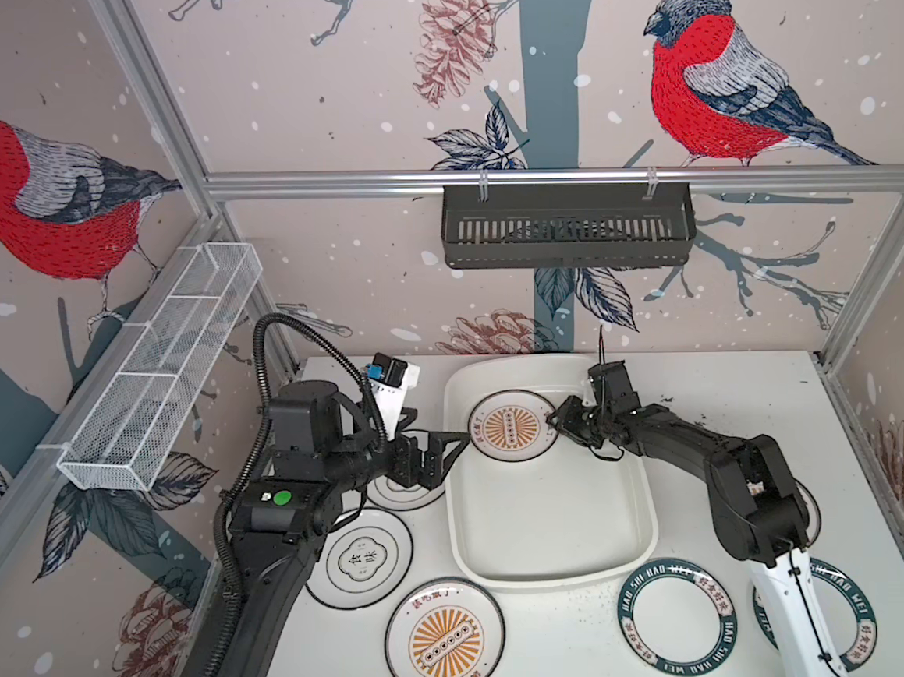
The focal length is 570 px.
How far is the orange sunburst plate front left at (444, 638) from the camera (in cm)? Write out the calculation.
Opposite edges: (384, 638), (505, 638)
Physical size ≈ 18.2 cm
Apparent size = 505 − 384 = 121 px
Distance from the camera = focal length × physical size ÷ apparent size = 570 × 18.2 ÷ 121 = 85.7 cm
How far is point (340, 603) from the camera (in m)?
0.887
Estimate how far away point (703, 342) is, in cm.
125.5
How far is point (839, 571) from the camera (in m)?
0.909
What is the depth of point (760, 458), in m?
0.666
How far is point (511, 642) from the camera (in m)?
0.856
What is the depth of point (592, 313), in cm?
119.7
